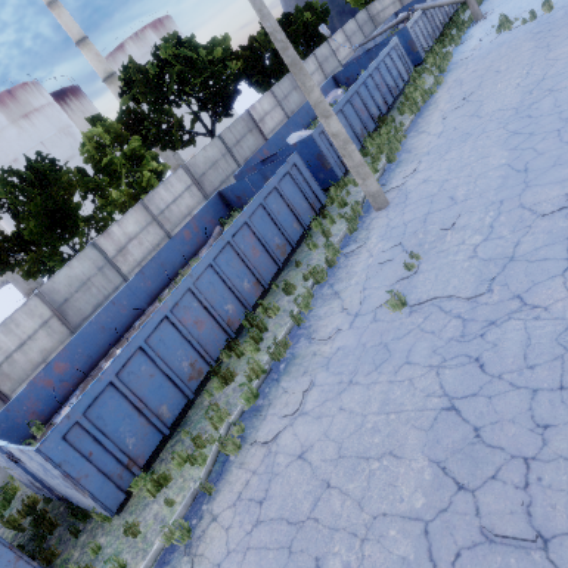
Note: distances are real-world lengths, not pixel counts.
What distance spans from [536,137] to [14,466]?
48.9 feet

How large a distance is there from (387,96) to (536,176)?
13.4 meters

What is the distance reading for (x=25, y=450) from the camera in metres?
9.05

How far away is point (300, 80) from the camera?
12.3 meters

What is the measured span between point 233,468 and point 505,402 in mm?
4854

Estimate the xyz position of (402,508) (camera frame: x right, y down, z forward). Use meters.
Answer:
(1.50, 2.86, 6.28)

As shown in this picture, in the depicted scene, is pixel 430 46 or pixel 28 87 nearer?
pixel 430 46

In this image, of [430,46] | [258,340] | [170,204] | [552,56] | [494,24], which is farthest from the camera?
[430,46]

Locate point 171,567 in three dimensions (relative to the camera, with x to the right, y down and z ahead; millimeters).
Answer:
(-1804, 4499, 7771)

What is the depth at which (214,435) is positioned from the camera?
9983 mm

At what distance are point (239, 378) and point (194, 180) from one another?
1297 centimetres

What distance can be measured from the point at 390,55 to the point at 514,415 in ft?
70.6

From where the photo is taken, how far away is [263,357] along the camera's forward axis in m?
11.3

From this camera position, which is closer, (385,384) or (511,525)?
(511,525)

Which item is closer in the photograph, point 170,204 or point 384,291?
point 384,291

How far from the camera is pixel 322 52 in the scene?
32.1m

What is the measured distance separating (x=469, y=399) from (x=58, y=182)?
1772 centimetres

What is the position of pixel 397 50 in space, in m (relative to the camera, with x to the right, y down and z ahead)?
(5.85, -12.12, 23.94)

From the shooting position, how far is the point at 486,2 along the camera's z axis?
29.7m

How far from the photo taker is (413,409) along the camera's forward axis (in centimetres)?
741

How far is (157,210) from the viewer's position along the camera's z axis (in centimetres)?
1992

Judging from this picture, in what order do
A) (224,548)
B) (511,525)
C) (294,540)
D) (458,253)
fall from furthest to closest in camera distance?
(458,253)
(224,548)
(294,540)
(511,525)

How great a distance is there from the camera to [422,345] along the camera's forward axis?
8.39 meters
